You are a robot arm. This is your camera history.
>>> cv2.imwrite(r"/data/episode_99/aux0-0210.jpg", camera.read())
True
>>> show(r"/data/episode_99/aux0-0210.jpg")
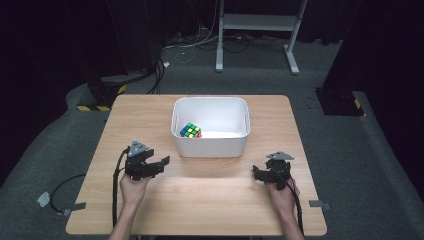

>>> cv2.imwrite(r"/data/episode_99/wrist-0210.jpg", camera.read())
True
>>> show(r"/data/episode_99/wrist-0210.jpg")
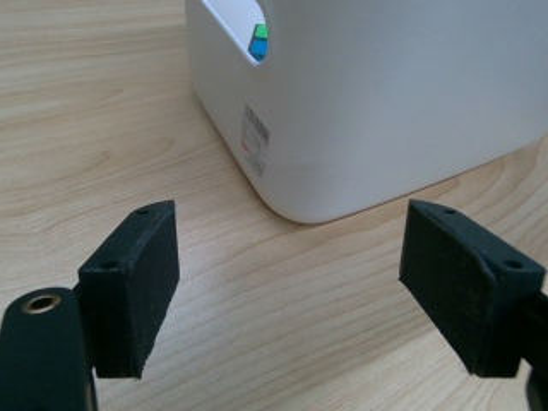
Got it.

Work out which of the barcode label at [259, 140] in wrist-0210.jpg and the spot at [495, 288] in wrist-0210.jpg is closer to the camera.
The spot at [495, 288] in wrist-0210.jpg.
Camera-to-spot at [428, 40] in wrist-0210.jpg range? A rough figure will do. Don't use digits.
Thirteen centimetres.
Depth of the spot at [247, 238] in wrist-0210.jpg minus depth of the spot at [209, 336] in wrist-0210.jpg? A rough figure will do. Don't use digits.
Four centimetres.
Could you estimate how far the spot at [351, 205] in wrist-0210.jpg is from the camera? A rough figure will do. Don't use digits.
Twenty-two centimetres.
